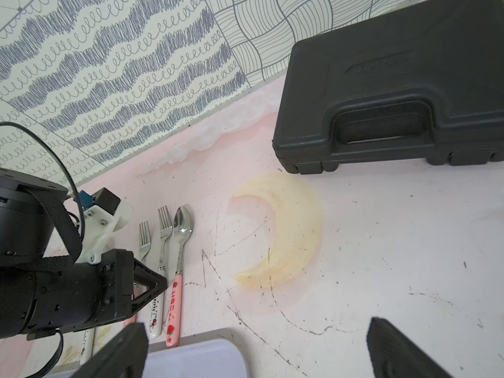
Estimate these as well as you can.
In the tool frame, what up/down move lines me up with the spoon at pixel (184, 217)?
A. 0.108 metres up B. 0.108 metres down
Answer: B. 0.108 metres down
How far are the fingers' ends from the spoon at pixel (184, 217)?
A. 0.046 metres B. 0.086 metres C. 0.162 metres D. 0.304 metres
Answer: D. 0.304 metres
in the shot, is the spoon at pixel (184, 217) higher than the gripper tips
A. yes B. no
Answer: A. yes
